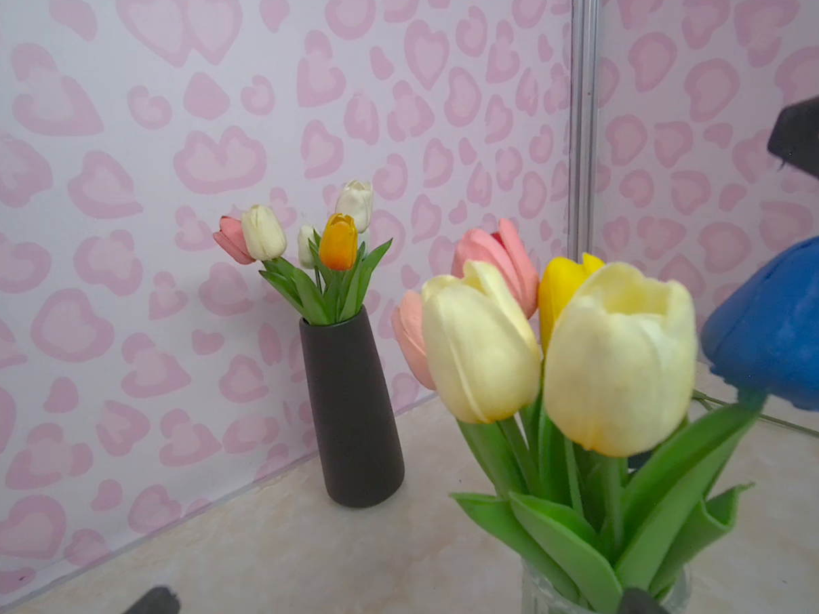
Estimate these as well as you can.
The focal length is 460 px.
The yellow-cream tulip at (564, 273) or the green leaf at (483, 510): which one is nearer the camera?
The green leaf.
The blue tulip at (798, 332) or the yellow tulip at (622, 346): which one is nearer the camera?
The yellow tulip.
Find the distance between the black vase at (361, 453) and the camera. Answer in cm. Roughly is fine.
50 centimeters.
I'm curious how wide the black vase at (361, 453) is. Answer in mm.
84 millimeters.
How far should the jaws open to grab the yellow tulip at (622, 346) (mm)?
34 millimeters.
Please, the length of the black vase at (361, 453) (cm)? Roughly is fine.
20 centimeters.
